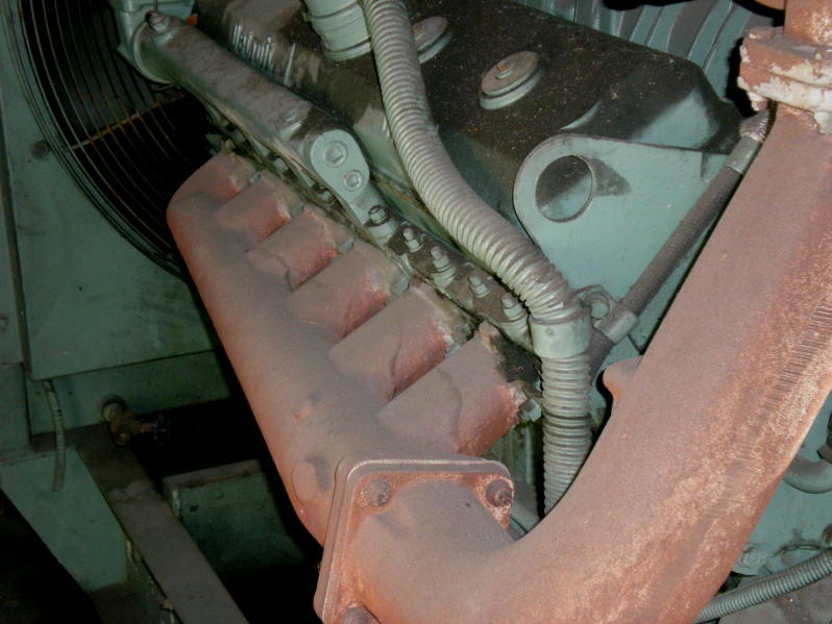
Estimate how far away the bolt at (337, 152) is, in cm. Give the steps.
Edge pixels: (336, 141), (336, 167)
Physical size: about 2.9 cm
Size in pixels = 167 - 141 = 26 px
Focal length: about 1780 px
Depth = focal length * physical size / size in pixels = 1780 * 2.9 / 26 = 198.5 cm
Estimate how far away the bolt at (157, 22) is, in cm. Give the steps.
Edge pixels: (146, 22), (171, 22)
Physical size: about 3.4 cm
Size in pixels = 171 - 146 = 25 px
Depth = focal length * physical size / size in pixels = 1780 * 3.4 / 25 = 242.1 cm
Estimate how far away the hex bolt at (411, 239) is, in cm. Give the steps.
Edge pixels: (404, 228), (417, 251)
Physical size: about 2.8 cm
Size in pixels = sqrt((417 - 404)^2 + (251 - 228)^2) = 26 px
Depth = focal length * physical size / size in pixels = 1780 * 2.8 / 26 = 191.7 cm
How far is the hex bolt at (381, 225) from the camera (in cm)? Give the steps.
Edge pixels: (369, 211), (392, 237)
Physical size: about 3.9 cm
Size in pixels = sqrt((392 - 369)^2 + (237 - 211)^2) = 35 px
Depth = focal length * physical size / size in pixels = 1780 * 3.9 / 35 = 198.3 cm
